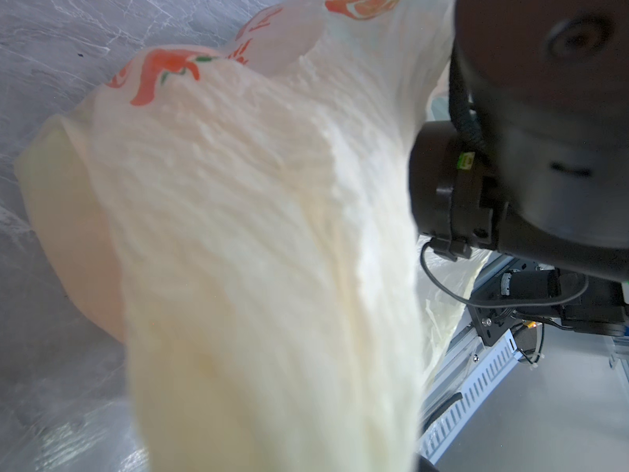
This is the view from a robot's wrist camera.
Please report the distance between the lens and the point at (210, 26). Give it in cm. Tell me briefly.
27.8 centimetres from the camera.
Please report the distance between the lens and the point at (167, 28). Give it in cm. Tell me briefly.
25.7 centimetres from the camera.
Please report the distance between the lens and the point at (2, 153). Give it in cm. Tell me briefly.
19.1 centimetres from the camera.
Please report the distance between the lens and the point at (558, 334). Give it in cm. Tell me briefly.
47.9 centimetres from the camera.
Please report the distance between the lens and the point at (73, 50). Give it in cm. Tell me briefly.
22.0 centimetres from the camera.
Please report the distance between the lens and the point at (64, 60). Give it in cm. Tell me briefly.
21.6 centimetres from the camera.
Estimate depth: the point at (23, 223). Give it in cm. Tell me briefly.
Depth: 19.0 centimetres.
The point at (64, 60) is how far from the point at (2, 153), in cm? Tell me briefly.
Roughly 8.6 centimetres in a straight line.
